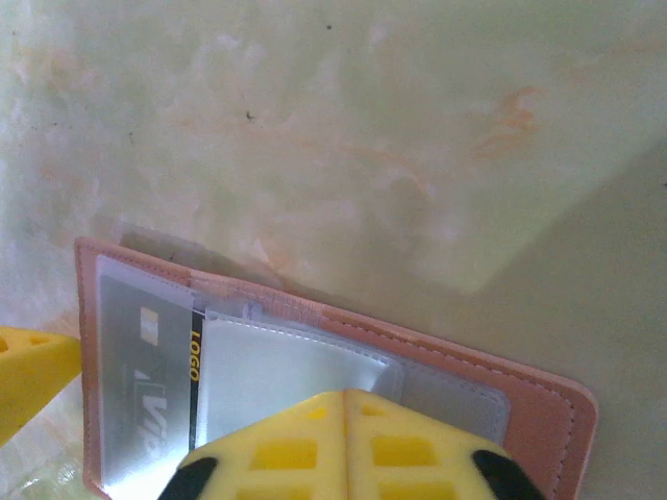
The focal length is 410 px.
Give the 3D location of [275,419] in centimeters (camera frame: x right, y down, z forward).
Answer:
(-1.2, 3.2, 7.7)

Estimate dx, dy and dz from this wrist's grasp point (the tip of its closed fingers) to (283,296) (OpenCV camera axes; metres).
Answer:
(-0.015, -0.025, 0.012)

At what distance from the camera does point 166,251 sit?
0.132 m

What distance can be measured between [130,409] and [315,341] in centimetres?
8.4

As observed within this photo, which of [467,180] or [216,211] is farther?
[216,211]

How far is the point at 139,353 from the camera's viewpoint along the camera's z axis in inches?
5.13

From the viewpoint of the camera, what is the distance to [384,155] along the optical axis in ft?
0.291

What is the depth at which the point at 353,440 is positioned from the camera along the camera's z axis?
68mm

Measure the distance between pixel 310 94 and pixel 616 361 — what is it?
0.084 m

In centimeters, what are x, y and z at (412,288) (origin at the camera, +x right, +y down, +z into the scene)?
(1.7, 0.8, 8.9)

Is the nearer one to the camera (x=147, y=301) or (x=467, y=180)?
(x=467, y=180)

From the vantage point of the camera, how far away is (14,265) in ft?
0.634

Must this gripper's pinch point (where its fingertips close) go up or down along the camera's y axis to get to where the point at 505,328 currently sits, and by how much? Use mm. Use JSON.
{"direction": "up", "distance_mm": 21}

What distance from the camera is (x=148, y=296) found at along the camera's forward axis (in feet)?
0.405

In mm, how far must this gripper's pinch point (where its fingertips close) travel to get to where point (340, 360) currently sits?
11

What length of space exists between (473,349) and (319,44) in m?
0.076

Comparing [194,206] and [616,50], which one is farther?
[194,206]

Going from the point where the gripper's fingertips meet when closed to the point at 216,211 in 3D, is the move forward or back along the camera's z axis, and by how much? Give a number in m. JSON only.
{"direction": "forward", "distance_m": 0.025}

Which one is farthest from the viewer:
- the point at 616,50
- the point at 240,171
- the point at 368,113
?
the point at 240,171

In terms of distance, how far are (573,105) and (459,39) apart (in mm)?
25

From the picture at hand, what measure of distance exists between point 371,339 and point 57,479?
19.8 centimetres

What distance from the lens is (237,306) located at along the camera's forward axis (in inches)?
4.25

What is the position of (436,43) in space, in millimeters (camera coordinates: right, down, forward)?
(20, -41, 80)

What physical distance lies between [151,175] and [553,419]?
12.8 cm

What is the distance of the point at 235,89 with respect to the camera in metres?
0.109

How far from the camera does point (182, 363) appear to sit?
119 mm

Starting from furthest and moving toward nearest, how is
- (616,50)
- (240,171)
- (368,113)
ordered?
(240,171), (368,113), (616,50)
